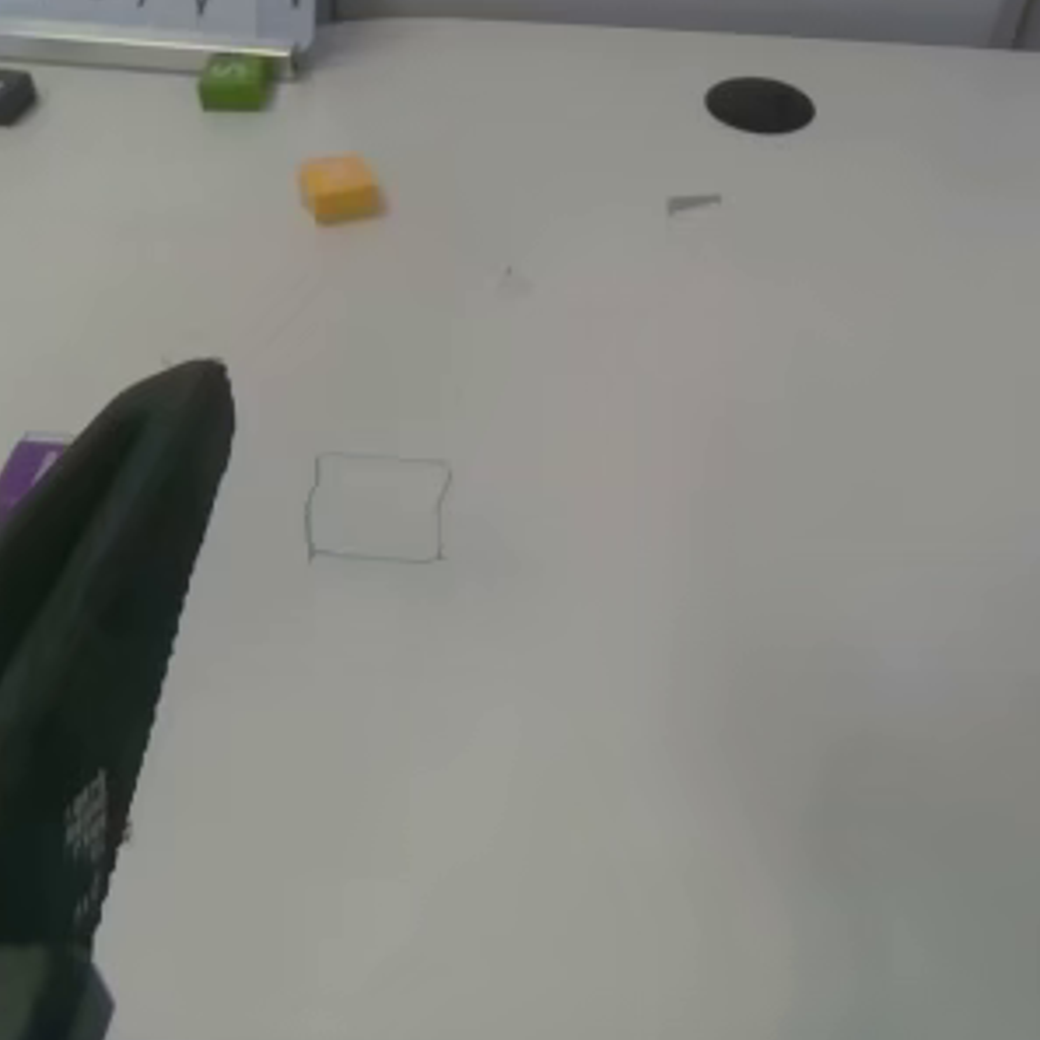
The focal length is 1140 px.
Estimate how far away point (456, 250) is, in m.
0.512
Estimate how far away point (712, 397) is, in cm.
45.3
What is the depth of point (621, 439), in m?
0.435
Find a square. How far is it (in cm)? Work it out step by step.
Location: (376, 495)
Edges: (310, 503), (439, 512)
Size in the image = √((439 - 310)² + (512 - 503)²) = 129 px
Real size ≈ 4.6 cm
Depth = focal length · real size / size in the image = 1140 · 4.6 / 129 = 40.7 cm
